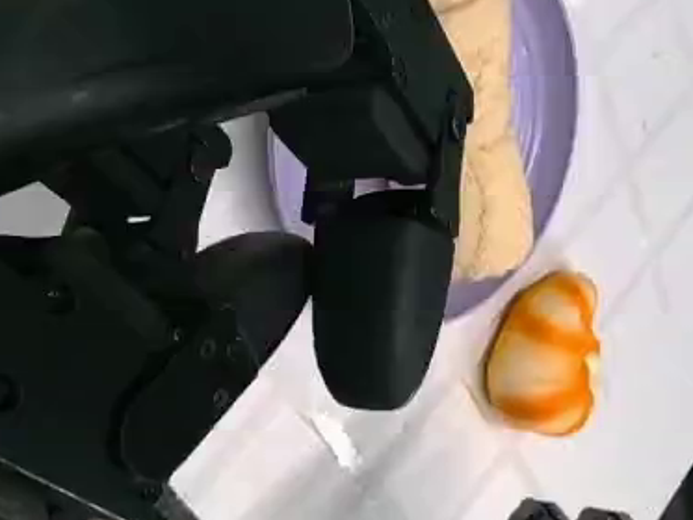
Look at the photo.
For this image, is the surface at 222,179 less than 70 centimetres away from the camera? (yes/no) Yes
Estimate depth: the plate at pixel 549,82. Estimated at 40.1 centimetres.
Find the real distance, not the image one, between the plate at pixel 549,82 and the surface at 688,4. Around 17.5 centimetres.
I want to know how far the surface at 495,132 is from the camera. The surface at 495,132 sits about 31.2 centimetres away.
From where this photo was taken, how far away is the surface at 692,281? 58.5 centimetres.
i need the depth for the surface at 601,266 49.9 centimetres or so.
